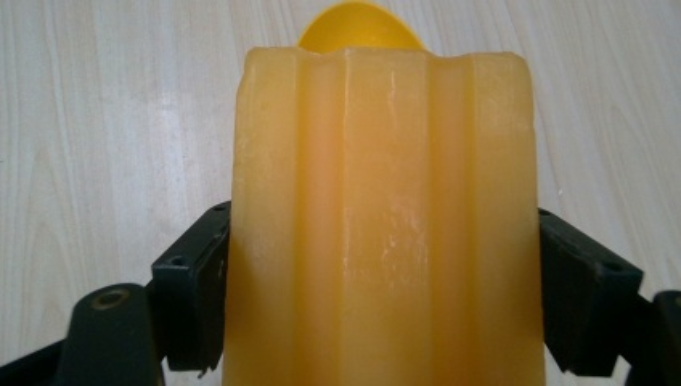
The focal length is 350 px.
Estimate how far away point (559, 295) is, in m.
0.07
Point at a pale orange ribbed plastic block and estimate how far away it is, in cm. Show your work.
Position in the image: (383, 209)
Edges: (232, 198), (535, 198)
Size in pixels = 535 - 232 = 303 px
True size ≈ 6.7 cm
Depth = focal length × true size / size in pixels = 350 × 6.7 / 303 = 7.7 cm
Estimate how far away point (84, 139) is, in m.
0.20
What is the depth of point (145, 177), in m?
0.20
